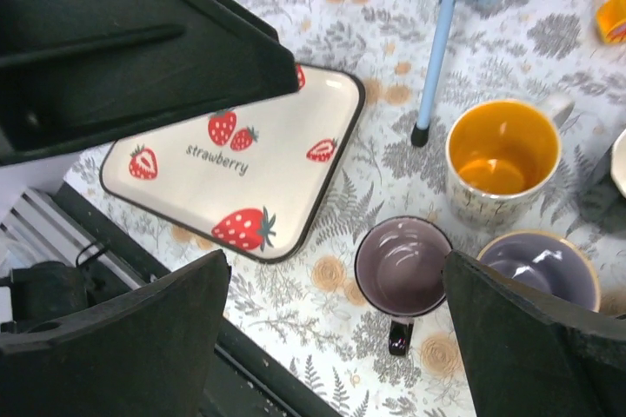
Prompt: What's the camera's distance to the handle near (x=556, y=104)?
[a] 100.0 centimetres
[b] 30.9 centimetres
[c] 55.6 centimetres
Response: b

Prompt: My fingers vs the mug near (x=402, y=251): how far apart, left to right?
[a] left: 7.3 centimetres
[b] right: 7.3 centimetres
Response: b

Prompt: The gripper needs to line up with the handle near (x=556, y=104); what side-to-side move does that take?
[a] left: 18.3 centimetres
[b] right: 18.3 centimetres
Response: b

Prompt: Would a 7.5 centimetres advance of the TCP along its approach vector fall short of the mug near (x=402, y=251)?
[a] Yes
[b] No
Response: a

